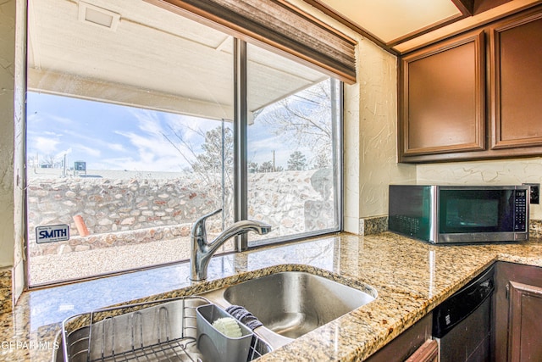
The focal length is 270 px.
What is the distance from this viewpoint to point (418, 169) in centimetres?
207

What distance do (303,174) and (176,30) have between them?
960 millimetres

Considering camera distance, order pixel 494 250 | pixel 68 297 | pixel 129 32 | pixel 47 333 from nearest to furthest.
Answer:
pixel 47 333
pixel 68 297
pixel 129 32
pixel 494 250

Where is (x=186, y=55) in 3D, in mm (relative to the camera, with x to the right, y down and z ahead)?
(-390, -580, 1266)

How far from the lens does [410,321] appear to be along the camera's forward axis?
2.31ft

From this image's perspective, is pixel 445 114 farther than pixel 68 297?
Yes

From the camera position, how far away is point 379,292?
2.73 feet

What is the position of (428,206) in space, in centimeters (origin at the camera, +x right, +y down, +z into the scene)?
(83, 13, 144)

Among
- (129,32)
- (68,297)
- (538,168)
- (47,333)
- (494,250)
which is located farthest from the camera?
(538,168)

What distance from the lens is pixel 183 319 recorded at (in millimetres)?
839

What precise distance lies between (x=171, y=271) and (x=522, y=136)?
1793 millimetres

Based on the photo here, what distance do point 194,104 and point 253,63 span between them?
0.39 m

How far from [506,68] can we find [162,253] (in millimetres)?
1941

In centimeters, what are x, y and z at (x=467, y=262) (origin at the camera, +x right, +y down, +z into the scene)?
(81, 33, 112)

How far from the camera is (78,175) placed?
0.95 meters

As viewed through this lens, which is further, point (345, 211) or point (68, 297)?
point (345, 211)

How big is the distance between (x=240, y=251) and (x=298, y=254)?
0.27m

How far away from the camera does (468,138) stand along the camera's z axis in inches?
61.8

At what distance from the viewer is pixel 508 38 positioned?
4.74ft

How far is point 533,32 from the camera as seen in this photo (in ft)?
4.52

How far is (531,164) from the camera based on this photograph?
1608mm

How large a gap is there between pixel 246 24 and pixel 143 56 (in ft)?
1.47

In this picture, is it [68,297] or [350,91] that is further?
[350,91]
